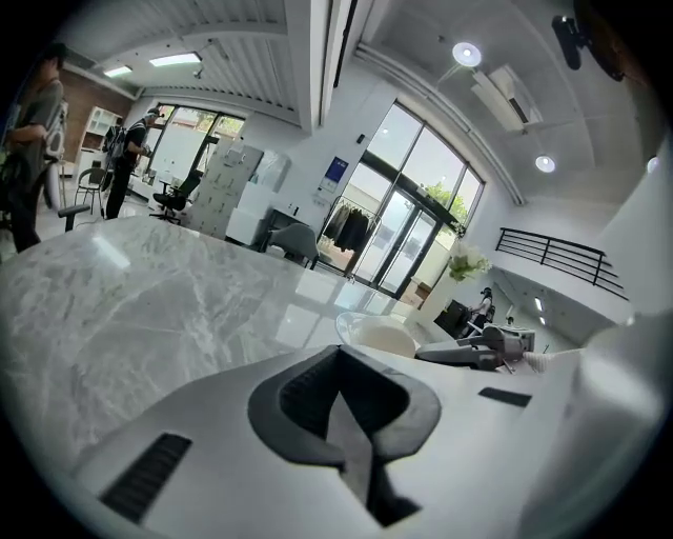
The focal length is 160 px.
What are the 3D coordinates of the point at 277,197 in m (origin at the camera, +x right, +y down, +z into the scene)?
(-1.106, -1.336, 2.713)

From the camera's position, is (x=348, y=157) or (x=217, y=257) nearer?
(x=217, y=257)

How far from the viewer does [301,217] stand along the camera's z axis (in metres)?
2.904

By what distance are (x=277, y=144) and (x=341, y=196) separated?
62.80 inches

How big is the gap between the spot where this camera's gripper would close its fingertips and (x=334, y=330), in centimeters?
19.3

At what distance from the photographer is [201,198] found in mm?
2163

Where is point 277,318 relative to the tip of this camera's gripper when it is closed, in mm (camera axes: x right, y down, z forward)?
(-104, 26, 132)

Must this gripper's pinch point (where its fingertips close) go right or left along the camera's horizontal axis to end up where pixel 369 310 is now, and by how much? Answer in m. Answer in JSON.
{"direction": "right", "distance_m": 0.092}

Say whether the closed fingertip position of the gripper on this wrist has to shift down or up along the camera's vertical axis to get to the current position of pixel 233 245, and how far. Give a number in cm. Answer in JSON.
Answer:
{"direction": "up", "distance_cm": 11.9}

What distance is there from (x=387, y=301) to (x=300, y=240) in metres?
1.108

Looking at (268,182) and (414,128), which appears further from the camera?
(414,128)

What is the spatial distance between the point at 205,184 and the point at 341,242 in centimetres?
267.6

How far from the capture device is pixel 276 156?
88.49 inches

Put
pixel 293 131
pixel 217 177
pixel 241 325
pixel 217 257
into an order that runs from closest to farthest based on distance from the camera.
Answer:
pixel 241 325 → pixel 217 257 → pixel 217 177 → pixel 293 131

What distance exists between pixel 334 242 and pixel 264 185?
1.593m

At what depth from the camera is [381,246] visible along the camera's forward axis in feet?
11.916

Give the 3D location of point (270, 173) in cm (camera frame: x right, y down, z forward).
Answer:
(-110.2, -160.9, 232.1)

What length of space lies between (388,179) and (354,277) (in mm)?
2363

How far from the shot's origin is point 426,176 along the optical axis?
321.2 cm

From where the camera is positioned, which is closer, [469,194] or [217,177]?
[217,177]

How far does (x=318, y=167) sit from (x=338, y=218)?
3.409 feet

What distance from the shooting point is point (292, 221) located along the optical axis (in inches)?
107.44

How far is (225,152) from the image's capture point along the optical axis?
2000 mm

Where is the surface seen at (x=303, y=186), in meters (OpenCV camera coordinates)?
(-0.619, -1.537, 2.745)

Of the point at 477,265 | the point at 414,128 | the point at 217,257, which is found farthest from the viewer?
the point at 414,128

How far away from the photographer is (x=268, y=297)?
282mm

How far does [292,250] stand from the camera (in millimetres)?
1505
